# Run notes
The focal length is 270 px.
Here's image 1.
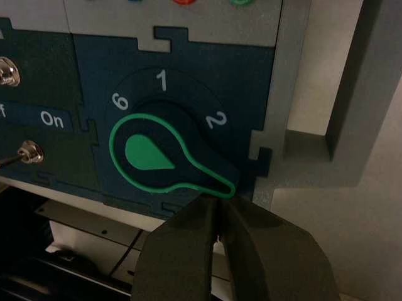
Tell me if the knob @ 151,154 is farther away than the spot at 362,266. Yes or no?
No
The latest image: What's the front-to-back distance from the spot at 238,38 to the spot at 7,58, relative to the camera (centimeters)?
Just about 4.2 cm.
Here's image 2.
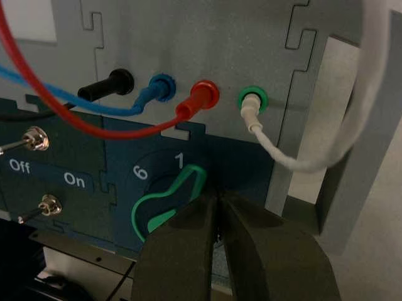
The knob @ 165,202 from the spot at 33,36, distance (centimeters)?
It's about 11.8 cm.
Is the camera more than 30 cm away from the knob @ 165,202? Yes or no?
No
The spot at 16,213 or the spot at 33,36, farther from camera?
The spot at 16,213, by depth.
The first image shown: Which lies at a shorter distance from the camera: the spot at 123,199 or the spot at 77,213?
Closer: the spot at 123,199
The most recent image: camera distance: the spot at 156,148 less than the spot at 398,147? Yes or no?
Yes
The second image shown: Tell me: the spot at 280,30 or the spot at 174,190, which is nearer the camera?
The spot at 280,30, by the look of it.
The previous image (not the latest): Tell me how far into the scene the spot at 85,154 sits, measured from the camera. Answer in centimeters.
It's 17.0 cm away.
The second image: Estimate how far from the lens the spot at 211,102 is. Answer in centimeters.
Close to 12.9 cm.
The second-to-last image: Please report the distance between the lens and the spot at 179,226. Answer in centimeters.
Roughly 9.1 cm.
